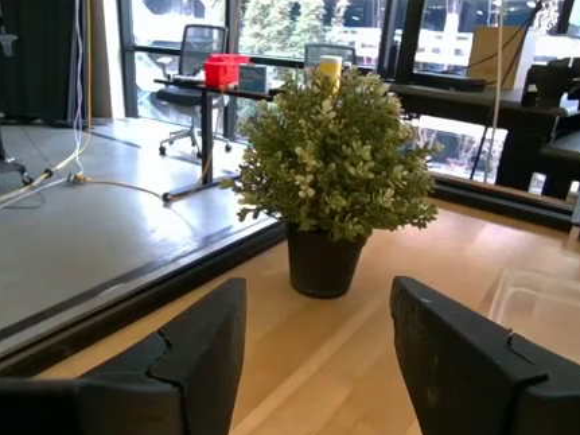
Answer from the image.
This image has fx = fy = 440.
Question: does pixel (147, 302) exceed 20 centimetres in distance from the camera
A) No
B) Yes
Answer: B) Yes

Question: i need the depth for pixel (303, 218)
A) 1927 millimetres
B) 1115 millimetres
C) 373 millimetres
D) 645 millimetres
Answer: C) 373 millimetres

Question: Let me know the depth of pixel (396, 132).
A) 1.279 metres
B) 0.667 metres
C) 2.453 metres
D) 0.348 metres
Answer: D) 0.348 metres

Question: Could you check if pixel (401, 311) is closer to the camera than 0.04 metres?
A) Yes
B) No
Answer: B) No

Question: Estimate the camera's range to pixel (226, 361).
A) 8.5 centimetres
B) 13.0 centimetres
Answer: A) 8.5 centimetres

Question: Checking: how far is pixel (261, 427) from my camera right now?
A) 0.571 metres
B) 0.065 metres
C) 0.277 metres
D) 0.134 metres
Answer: C) 0.277 metres

